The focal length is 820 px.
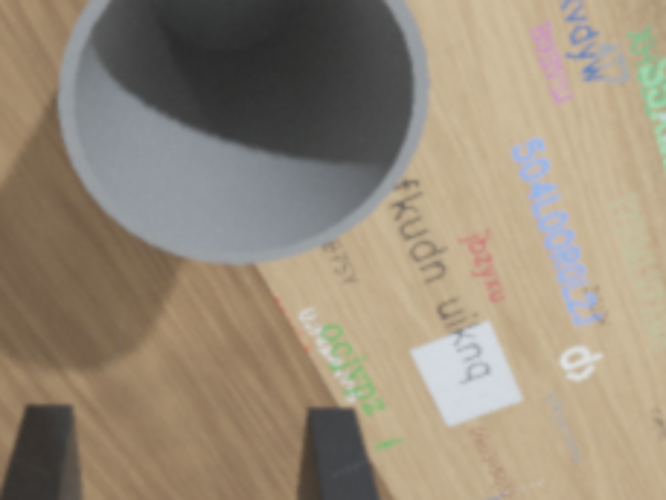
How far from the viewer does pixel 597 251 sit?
0.334m

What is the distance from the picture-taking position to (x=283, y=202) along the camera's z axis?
197mm

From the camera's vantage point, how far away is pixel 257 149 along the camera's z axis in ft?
0.709

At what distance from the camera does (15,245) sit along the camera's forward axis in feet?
0.967

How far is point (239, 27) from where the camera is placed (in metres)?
0.258

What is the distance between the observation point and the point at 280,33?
257 millimetres

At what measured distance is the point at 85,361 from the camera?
12.99 inches
